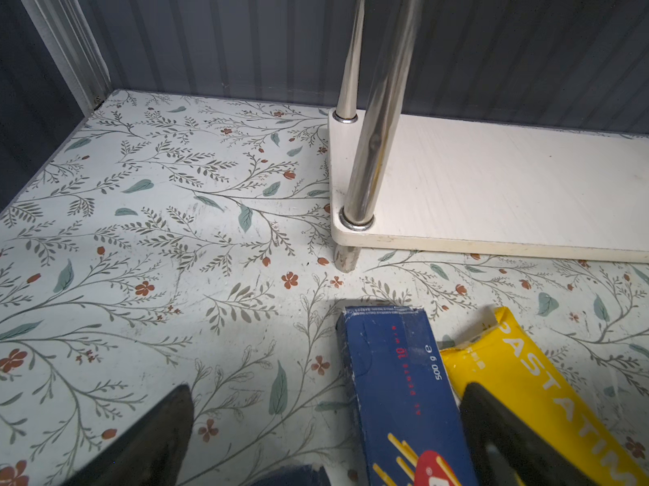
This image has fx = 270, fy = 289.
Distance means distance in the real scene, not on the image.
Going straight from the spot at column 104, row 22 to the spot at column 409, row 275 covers 56 centimeters.
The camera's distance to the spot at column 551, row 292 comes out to 29 centimeters.
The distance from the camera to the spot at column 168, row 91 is 49 centimeters.
